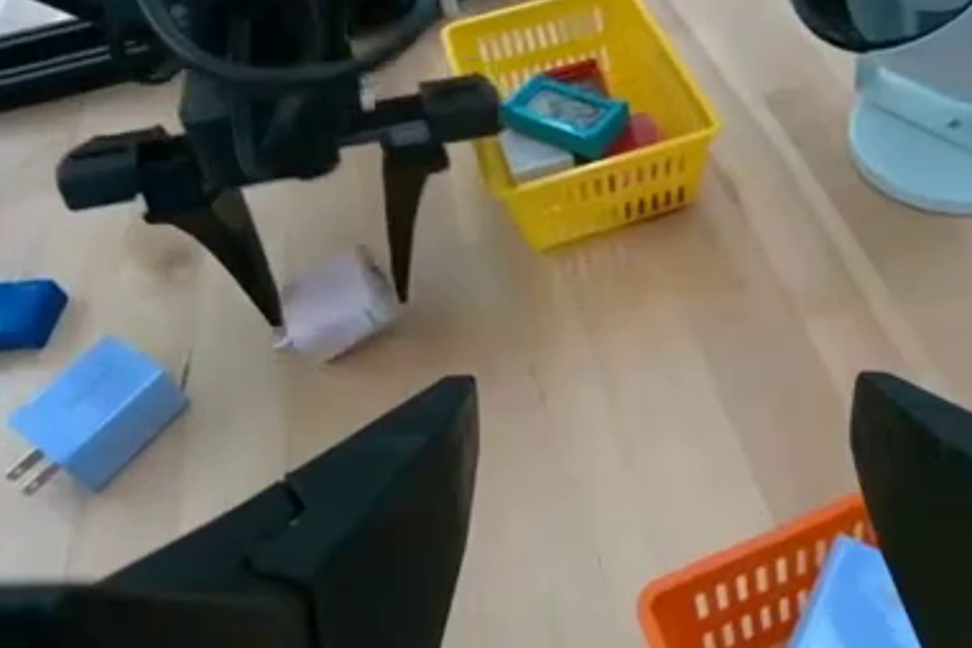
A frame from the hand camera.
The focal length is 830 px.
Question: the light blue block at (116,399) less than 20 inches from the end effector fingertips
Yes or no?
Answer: yes

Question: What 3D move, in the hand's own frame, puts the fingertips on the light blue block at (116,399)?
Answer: left by 8.7 inches, then down by 4.8 inches, then forward by 8.6 inches

